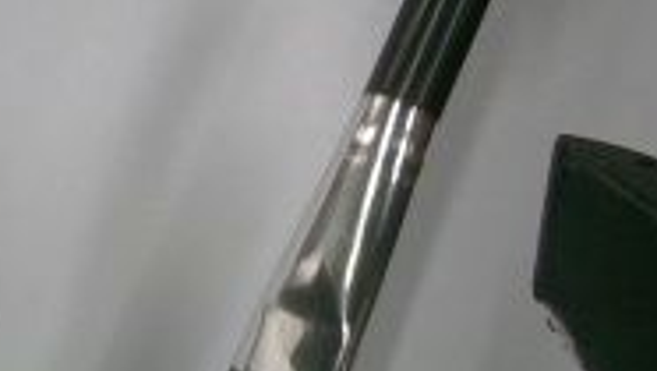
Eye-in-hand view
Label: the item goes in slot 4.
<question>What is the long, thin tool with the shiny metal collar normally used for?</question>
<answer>applying makeup or paint</answer>
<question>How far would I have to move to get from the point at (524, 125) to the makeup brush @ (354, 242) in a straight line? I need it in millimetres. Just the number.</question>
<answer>98</answer>
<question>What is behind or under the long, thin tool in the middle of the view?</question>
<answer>a plain grey surface</answer>
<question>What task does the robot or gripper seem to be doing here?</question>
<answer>handling a brush</answer>
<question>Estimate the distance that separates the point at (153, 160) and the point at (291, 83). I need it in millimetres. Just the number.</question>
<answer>39</answer>
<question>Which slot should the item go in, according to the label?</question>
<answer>slot 4</answer>
